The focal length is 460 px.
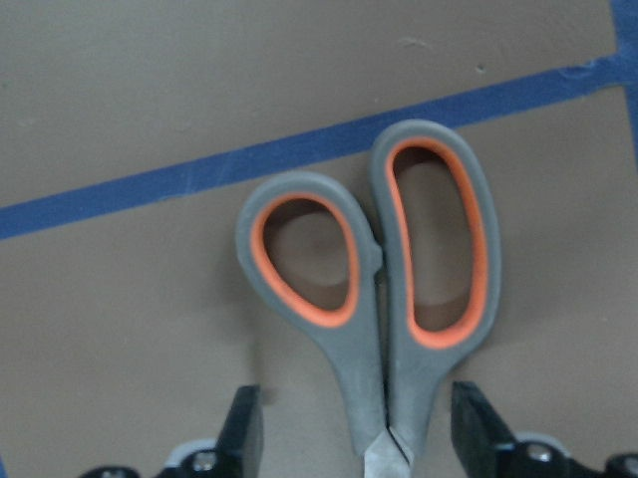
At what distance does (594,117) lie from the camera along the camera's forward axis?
140mm

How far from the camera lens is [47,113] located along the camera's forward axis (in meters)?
0.14

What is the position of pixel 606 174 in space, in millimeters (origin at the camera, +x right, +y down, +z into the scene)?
(88, -20, 142)

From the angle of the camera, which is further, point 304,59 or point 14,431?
point 14,431

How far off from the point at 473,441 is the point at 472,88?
0.341ft

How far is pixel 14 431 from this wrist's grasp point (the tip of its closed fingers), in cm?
11.9

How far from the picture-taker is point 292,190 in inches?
5.64

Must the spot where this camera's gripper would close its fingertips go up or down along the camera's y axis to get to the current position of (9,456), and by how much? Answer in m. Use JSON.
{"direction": "down", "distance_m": 0.019}

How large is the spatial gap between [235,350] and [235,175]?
0.06 m

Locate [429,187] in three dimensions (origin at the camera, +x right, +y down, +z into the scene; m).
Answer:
(0.034, -0.016, 0.144)

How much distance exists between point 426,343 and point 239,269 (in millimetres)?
63

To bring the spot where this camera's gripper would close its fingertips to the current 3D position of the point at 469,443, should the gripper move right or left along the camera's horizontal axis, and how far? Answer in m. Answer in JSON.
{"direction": "right", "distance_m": 0.031}

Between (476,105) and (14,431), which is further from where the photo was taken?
(14,431)

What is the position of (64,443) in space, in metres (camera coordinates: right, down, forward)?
(-0.089, 0.071, 0.161)

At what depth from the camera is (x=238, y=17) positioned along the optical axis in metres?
0.14

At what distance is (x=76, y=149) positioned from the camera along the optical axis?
0.480ft

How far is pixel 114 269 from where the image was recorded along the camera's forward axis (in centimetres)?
15.1

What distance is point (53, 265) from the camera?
152mm

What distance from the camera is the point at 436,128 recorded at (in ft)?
0.45

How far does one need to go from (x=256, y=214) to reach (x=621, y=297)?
11.9 centimetres

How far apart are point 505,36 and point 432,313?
0.09 m

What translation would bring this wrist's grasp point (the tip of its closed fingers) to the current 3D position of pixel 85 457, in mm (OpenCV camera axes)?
(-94, 18, 1)

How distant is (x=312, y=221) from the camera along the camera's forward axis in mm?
147

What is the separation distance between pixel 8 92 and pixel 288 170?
0.300 feet
